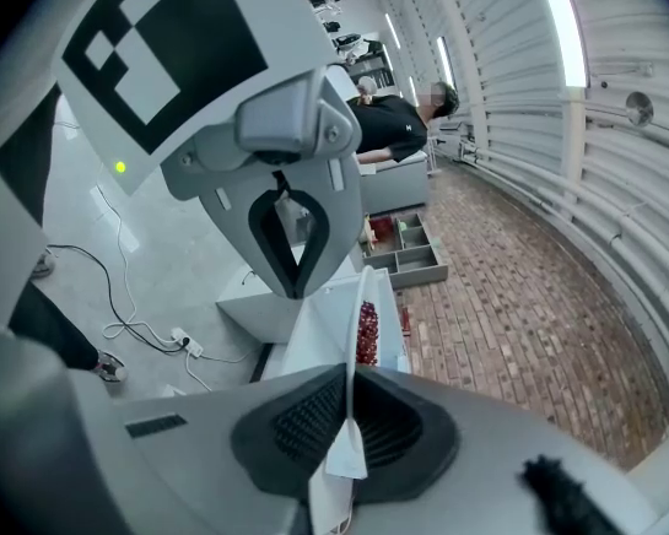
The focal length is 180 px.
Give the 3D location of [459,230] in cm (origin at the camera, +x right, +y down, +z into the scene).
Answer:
(110.3, -34.0, 141.4)

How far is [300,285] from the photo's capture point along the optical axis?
0.470ft

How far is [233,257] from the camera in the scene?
3.633ft

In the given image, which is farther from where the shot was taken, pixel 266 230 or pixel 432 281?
pixel 432 281

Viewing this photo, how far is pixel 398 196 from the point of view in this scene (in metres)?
1.922

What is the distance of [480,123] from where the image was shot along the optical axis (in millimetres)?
1908

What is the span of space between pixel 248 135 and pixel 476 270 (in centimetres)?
138.7

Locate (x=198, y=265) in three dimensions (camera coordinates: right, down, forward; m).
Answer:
(-0.732, -0.012, 0.888)

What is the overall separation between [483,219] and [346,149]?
1.948 meters

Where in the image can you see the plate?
[360, 315]

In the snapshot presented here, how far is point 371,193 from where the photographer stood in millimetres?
1938

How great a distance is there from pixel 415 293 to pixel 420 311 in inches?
5.44

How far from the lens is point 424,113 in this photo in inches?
34.61

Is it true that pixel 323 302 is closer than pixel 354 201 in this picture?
No

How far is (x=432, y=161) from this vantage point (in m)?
2.710

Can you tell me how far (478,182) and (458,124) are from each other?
5.001 feet

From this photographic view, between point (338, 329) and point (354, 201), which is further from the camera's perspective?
point (338, 329)

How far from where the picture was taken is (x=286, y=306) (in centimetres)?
86.3
